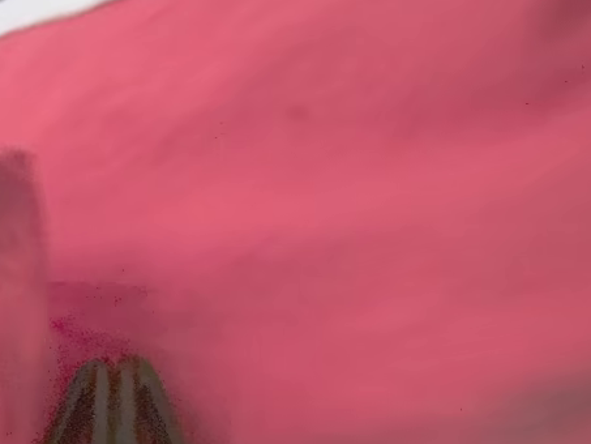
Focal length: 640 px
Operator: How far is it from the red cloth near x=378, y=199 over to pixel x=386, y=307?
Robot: 1.5 cm
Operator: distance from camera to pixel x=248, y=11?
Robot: 11.2 cm
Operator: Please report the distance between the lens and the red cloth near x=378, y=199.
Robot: 9.4 cm
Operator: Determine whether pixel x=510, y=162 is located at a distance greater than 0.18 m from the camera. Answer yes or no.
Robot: No
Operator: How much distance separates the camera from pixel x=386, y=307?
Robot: 8.9 cm
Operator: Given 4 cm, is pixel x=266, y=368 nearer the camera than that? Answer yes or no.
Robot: No
